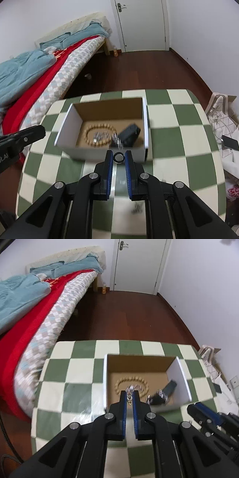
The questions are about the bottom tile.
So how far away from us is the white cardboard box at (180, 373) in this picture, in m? Estimated at 0.242 metres.
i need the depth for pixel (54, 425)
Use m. It's roughly 0.202 metres from the lens.
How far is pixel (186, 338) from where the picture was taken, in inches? The depth is 46.9 inches.
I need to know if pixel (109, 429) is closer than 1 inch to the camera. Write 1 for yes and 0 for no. 0
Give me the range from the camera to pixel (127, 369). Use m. It's about 0.296 metres away.
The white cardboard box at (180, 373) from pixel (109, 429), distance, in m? Just about 0.238 metres.
